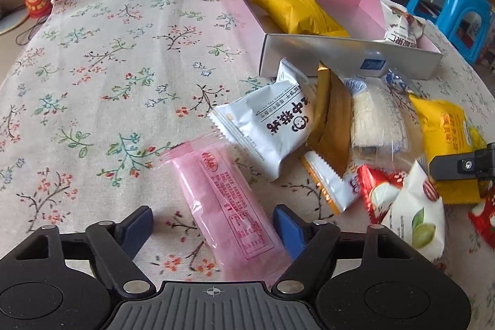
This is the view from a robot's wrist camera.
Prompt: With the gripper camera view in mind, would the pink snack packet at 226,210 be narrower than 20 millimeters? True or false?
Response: false

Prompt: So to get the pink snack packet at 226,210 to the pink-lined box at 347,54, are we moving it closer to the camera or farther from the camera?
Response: farther

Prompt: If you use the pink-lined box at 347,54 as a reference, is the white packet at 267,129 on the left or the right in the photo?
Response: left

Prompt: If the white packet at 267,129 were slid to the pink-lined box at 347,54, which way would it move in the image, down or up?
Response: up

